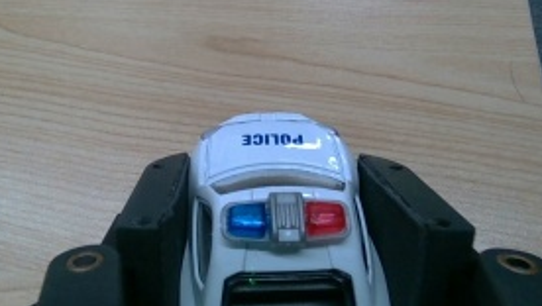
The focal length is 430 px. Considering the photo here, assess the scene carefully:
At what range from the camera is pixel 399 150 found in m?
0.140

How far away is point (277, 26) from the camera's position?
6.45 inches

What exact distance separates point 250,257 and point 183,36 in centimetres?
10.9

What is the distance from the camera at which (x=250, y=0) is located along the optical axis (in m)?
0.170

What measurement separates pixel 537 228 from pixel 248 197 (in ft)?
0.307

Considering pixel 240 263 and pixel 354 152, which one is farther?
pixel 354 152

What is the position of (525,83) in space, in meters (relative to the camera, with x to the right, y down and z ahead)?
(0.086, -0.024, 0.153)

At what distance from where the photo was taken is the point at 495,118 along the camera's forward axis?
0.478ft

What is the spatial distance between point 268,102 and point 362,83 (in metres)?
0.034

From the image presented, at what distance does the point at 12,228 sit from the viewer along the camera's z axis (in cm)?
12.5

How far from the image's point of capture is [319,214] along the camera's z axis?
0.083m

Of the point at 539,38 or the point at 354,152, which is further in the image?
the point at 539,38

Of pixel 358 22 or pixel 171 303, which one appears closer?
pixel 171 303

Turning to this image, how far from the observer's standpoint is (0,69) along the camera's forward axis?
0.153 metres

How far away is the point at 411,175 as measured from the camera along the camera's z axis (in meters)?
0.093

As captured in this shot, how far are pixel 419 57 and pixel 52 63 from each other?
5.31 inches

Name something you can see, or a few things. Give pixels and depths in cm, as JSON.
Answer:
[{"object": "white toy police car", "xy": [273, 244], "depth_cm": 7.8}]

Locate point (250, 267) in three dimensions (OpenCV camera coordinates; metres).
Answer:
(-0.004, 0.021, 0.077)
